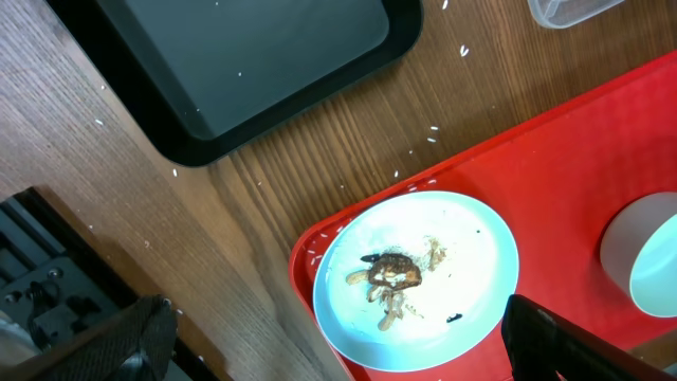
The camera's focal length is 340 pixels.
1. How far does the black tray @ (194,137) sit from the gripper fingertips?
20.2 cm
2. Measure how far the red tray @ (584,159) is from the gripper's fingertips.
30.6 cm
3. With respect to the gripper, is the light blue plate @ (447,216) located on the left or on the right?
right
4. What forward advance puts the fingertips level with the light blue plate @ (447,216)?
18.3 cm
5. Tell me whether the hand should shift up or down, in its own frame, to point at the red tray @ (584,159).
down
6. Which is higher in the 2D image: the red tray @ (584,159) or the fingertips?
the red tray @ (584,159)
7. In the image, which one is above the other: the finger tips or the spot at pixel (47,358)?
the finger tips
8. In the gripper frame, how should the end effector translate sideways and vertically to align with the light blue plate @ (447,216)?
9.3 cm right, 7.6 cm down
